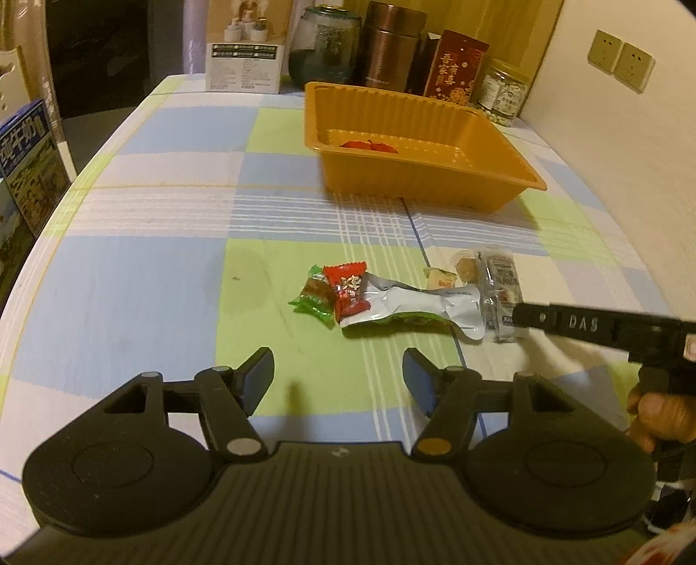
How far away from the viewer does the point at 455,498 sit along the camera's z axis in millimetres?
44

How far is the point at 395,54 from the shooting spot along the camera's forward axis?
1.580 feet

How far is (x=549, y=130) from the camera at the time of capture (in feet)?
1.975

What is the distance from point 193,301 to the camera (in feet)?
0.717

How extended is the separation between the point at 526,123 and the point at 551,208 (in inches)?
17.10

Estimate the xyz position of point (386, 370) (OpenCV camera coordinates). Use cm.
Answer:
(3.1, 6.5, 21.3)

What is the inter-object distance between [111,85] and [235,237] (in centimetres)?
69.6

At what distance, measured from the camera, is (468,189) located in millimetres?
320

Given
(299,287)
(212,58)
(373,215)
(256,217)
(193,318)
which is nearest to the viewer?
(193,318)

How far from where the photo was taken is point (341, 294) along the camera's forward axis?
221 mm

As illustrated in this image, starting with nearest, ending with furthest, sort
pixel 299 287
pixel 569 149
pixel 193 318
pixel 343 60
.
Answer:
pixel 193 318 < pixel 299 287 < pixel 343 60 < pixel 569 149

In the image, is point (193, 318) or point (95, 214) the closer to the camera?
point (193, 318)

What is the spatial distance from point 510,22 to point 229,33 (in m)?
0.602

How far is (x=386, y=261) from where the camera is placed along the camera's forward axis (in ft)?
0.921

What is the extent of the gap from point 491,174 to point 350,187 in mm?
147

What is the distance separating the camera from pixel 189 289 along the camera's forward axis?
0.224m

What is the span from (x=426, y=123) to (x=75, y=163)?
93.8 cm

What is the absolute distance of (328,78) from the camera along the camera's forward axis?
1.634 ft

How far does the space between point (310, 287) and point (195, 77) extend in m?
0.567

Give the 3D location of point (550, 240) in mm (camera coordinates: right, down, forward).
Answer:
(270, -43, 352)

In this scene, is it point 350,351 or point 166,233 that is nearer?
point 350,351

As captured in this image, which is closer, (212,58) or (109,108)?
(212,58)

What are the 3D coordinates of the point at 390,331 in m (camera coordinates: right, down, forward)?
(0.037, 0.041, 0.234)
